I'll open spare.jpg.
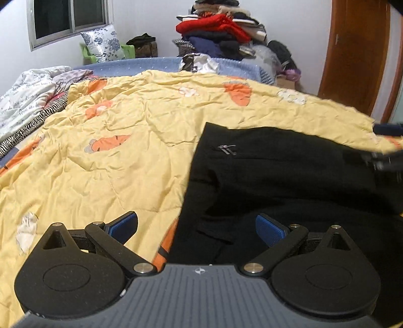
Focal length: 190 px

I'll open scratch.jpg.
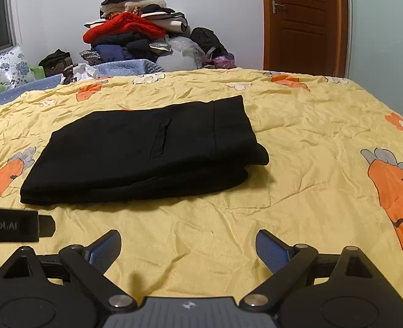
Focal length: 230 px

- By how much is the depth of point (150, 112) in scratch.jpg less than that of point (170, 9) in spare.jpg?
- 135.4 cm
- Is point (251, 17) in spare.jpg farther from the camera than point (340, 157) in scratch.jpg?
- yes
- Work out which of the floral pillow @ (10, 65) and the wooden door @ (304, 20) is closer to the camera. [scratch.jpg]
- the floral pillow
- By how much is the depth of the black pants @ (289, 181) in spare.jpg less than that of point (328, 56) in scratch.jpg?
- 174.0 cm
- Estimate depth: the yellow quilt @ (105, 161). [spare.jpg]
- 29.8 cm
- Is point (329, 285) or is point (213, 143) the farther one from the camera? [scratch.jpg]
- point (213, 143)
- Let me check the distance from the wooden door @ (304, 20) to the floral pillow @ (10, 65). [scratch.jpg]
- 287.3 cm
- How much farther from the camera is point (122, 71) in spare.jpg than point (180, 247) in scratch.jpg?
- 72.6 cm
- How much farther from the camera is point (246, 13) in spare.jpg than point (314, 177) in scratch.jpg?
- 122.8 cm
